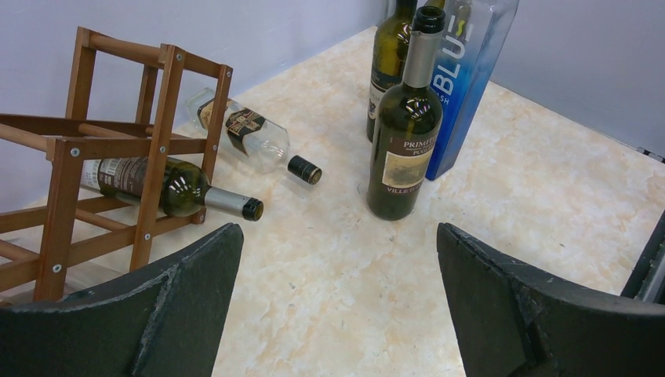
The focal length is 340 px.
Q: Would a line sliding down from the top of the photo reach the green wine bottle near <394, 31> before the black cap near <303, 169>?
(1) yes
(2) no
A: 1
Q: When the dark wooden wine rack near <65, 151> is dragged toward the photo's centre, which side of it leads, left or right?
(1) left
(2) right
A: 2
